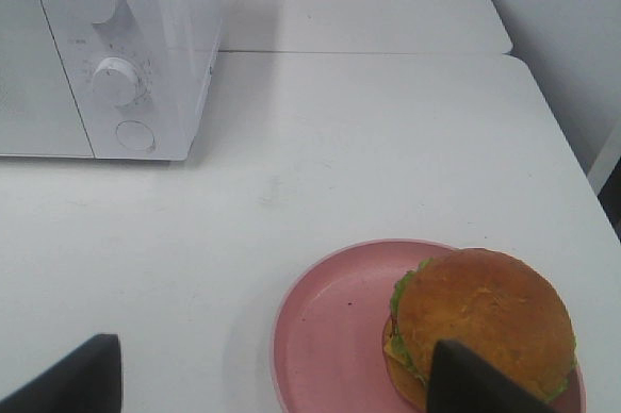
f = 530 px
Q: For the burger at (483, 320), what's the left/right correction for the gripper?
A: 0.113 m right.
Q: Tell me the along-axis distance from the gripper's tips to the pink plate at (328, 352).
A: 0.234 m.
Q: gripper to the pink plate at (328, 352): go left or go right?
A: Right.
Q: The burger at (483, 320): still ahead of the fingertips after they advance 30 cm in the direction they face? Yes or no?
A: No.
